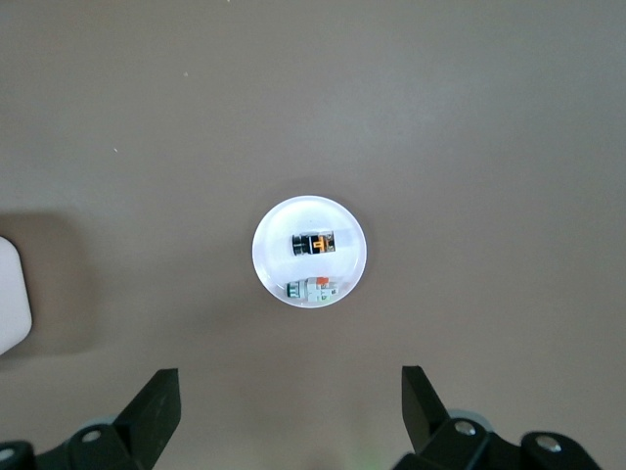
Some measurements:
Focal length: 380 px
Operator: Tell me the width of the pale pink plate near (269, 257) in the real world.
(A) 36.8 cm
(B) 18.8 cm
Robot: B
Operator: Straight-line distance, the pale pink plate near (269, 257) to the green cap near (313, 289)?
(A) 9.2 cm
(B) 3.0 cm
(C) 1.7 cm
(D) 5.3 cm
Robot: A
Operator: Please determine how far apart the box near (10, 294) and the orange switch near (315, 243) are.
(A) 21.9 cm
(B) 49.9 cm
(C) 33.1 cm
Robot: B
